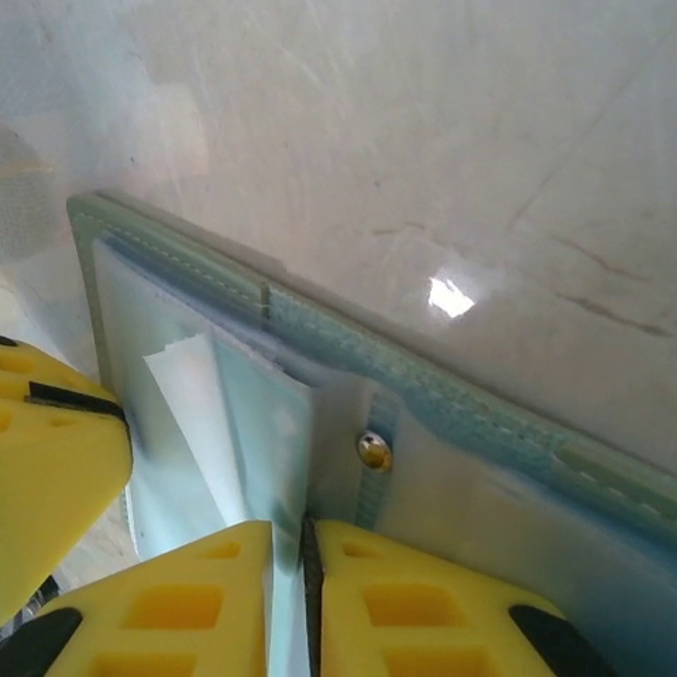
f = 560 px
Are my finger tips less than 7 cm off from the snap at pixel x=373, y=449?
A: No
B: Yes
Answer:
B
